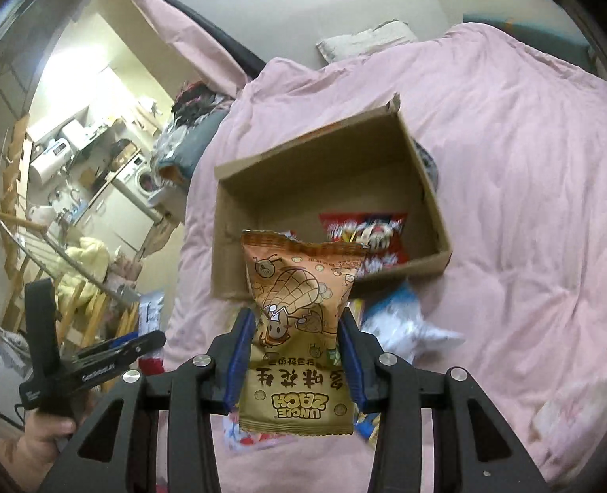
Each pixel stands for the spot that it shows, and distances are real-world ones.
How far is pixel x=130, y=123 located from pixel x=305, y=48?
Around 94.0 in.
What's the range from the camera to pixel x=272, y=380?
Around 4.0 in.
I want to know how far pixel x=130, y=123 is from the camera.
Around 85.8 in.
Which lies at a shorter distance from the camera: pixel x=445, y=118 or pixel x=190, y=227?
Pixel x=445, y=118.
